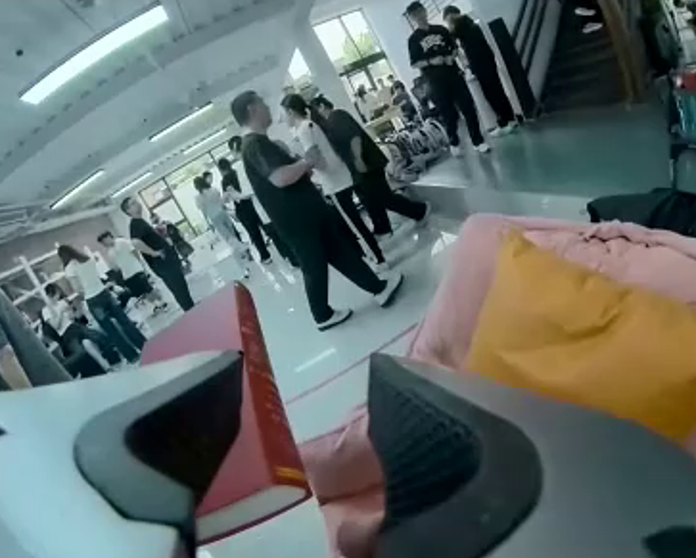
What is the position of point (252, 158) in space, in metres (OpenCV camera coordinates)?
(-0.564, -0.705, 1.542)

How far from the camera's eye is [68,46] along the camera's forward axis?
1140mm

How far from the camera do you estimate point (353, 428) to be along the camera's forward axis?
660mm

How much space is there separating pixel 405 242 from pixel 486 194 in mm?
847

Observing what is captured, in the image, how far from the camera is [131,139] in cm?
330.8

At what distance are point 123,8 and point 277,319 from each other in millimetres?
2918

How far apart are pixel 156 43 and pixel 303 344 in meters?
3.16

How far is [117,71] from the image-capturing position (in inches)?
75.12

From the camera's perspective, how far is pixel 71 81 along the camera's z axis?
1.55 meters

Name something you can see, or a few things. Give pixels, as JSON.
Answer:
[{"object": "book", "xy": [257, 397]}]

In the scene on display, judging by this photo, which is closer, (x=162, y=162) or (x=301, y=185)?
(x=301, y=185)

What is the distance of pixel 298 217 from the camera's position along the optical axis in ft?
5.70

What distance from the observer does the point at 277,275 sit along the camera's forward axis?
343.1 cm

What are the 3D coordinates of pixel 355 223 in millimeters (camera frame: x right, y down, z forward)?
(72, -478, 2490)

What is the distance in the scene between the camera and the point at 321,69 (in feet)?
9.51

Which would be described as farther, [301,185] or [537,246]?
[301,185]

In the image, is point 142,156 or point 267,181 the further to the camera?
point 142,156

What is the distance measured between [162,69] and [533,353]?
3.54m
